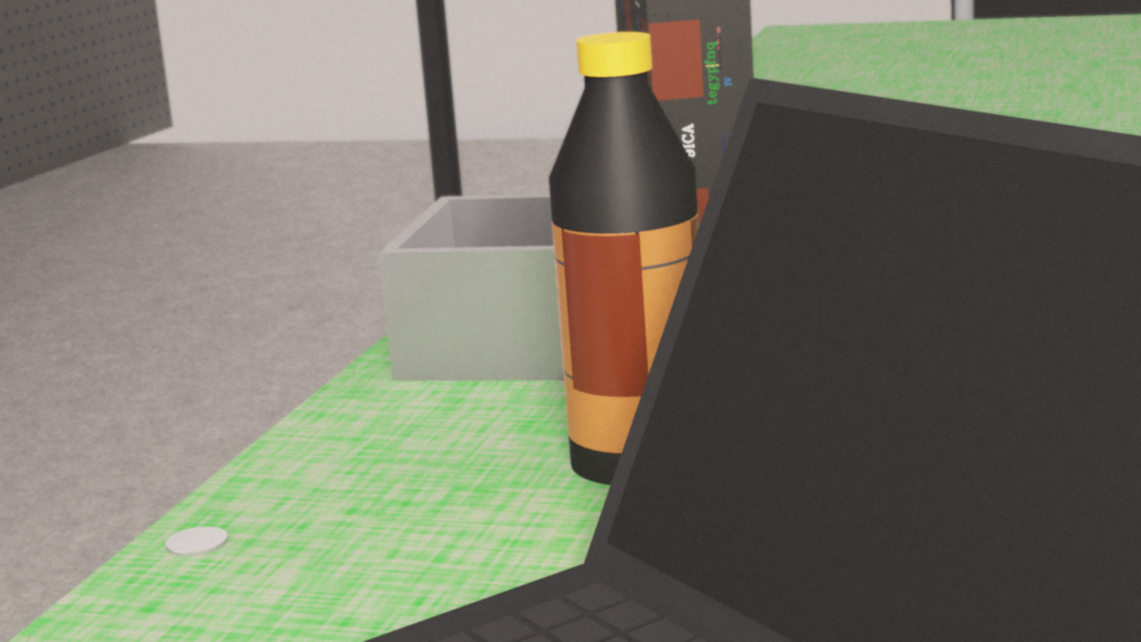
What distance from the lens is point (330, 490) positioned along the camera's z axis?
30.46 inches

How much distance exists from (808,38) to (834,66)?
18.4 centimetres

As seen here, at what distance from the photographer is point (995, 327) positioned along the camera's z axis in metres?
0.54

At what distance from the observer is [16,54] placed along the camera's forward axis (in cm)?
556.0

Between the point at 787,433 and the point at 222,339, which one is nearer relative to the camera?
the point at 787,433

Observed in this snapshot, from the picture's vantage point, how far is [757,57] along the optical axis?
70.75 inches

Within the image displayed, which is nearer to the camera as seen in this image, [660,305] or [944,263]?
[944,263]

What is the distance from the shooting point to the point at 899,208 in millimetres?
581

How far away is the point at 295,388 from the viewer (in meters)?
3.48

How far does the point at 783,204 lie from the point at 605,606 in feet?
0.50

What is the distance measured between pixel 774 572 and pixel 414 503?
215 mm

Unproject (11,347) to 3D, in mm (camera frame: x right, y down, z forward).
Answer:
(-1204, 57, 3881)

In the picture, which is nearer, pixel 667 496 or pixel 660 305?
pixel 667 496

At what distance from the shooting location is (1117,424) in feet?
1.63

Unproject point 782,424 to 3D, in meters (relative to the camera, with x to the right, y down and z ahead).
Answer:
(0.070, 0.034, 0.597)

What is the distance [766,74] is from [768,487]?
3.760 feet

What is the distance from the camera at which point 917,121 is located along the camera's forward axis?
58.5 centimetres
